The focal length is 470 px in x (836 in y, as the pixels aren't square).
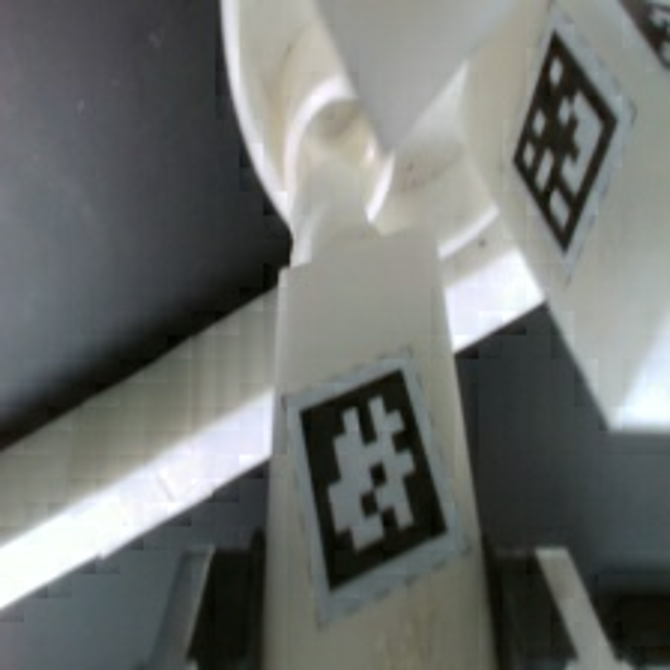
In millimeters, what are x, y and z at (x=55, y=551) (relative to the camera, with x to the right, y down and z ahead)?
(-113, 50, 188)

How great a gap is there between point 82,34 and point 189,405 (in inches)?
3.11

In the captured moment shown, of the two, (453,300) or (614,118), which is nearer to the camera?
(614,118)

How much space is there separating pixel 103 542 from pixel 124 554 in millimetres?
64

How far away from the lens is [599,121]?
9.8 centimetres

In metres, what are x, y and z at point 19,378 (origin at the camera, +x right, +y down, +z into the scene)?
(-0.129, 0.011, 0.190)

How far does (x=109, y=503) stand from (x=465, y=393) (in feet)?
0.534

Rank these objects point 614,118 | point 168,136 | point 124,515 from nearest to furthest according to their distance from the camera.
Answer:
point 614,118 → point 168,136 → point 124,515

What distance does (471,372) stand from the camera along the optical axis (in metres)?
0.232

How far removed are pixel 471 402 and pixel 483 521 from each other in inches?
2.79

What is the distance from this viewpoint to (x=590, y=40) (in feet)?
0.323

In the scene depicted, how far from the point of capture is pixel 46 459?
0.194 meters

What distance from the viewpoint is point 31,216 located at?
163mm

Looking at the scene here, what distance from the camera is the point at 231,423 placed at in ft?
0.571

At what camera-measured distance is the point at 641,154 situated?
3.58 inches

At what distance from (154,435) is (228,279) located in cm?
4.4

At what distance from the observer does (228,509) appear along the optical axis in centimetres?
24.7

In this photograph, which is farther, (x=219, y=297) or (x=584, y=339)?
(x=219, y=297)

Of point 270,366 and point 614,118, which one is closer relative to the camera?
point 614,118

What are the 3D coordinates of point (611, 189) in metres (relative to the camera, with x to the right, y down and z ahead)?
(0.055, -0.016, 0.097)

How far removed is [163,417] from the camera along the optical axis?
183 mm

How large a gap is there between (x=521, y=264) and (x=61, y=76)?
0.153m

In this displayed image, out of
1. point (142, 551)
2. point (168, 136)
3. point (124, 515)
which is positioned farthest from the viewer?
point (142, 551)
